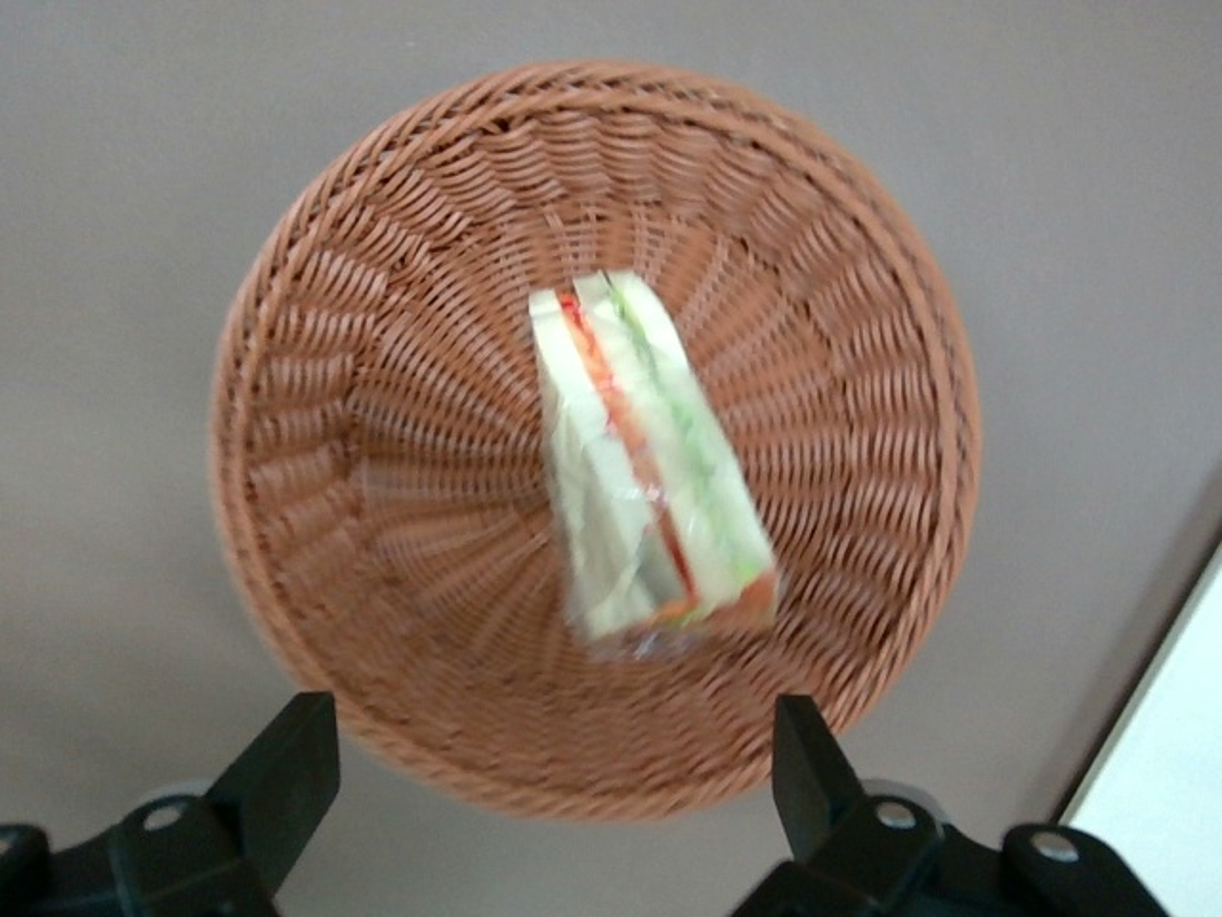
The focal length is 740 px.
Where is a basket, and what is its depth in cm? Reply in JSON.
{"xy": [344, 384], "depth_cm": 31.5}
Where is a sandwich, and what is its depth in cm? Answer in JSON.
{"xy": [640, 469], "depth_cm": 22.5}
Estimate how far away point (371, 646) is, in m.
0.32
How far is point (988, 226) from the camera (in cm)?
31.3
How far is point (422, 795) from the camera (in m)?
0.36
